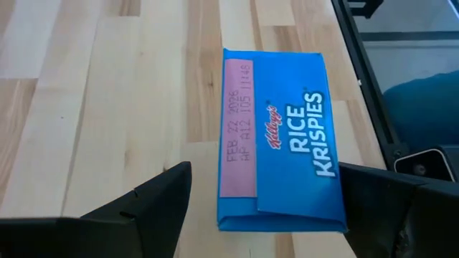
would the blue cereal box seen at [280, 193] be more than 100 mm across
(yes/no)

No

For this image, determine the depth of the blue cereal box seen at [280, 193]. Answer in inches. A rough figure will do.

3 in

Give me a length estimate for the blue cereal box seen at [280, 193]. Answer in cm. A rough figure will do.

7 cm

